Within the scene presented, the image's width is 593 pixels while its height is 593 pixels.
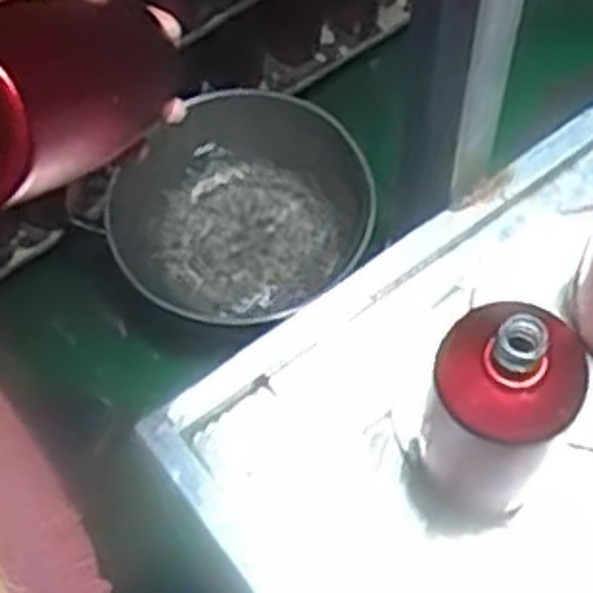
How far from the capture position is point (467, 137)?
2.325 feet

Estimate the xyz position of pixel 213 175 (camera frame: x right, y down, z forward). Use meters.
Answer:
(-0.109, -0.160, 1.464)

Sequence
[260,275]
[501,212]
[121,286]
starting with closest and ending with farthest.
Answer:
1. [501,212]
2. [260,275]
3. [121,286]

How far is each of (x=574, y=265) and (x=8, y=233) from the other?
0.883m

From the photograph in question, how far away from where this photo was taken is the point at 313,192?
4.725ft

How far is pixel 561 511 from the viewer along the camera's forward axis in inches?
27.41

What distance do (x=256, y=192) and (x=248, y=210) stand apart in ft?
0.083

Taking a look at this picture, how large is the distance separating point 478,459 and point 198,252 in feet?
2.754

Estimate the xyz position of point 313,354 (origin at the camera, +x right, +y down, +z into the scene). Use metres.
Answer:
(0.012, 0.040, 0.743)

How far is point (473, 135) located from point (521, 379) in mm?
245

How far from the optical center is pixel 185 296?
55.97 inches

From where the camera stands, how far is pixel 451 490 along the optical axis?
2.161 feet

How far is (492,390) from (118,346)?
1.200 metres

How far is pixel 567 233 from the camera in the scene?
0.763 m

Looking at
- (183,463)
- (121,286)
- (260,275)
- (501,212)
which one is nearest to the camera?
(183,463)

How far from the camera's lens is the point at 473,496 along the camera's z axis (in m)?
0.646

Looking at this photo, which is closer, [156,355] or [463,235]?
[463,235]

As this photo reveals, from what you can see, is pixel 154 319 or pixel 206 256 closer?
pixel 206 256

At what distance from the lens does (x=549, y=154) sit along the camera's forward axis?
0.768 m

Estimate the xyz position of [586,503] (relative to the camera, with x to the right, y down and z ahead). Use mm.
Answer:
(191, 136, 694)

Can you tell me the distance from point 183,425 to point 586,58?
4.062ft

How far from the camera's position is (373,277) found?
74.3 centimetres

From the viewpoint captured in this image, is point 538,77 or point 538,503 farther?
point 538,77
